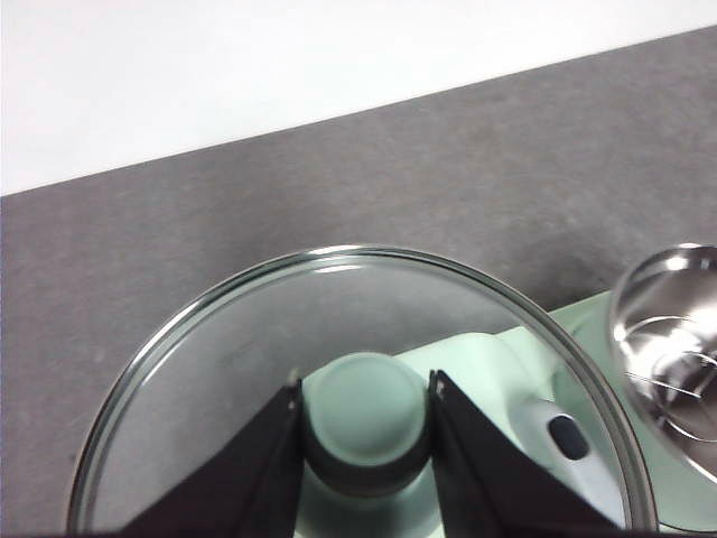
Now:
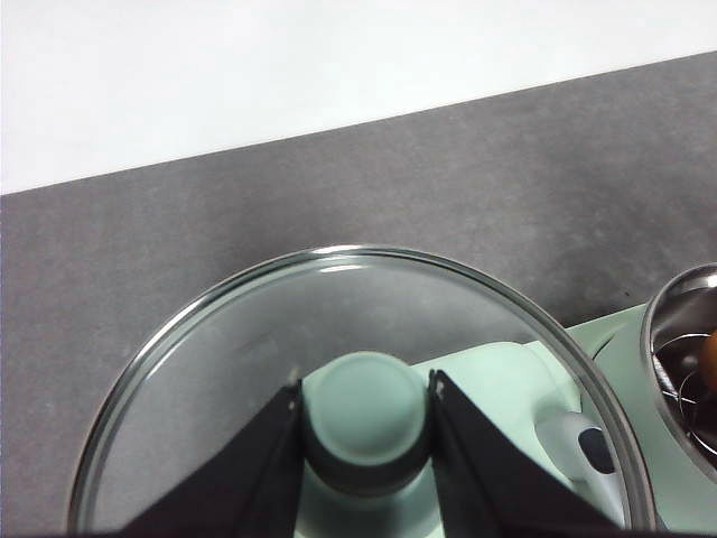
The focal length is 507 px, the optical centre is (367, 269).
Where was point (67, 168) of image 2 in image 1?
[33, 174]
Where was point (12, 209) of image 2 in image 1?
out of view
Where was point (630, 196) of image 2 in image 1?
[601, 182]
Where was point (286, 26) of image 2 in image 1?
[248, 22]
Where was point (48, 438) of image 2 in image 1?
[22, 449]
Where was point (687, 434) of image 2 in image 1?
[658, 418]
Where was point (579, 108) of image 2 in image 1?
[550, 95]
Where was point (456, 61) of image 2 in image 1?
[424, 52]
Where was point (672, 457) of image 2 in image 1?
[640, 440]
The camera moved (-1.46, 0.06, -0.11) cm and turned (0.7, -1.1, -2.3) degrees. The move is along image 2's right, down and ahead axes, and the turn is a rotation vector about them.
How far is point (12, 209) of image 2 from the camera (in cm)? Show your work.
In image 1: out of view, so can't triangulate
Estimated depth ≈ 48.5 cm
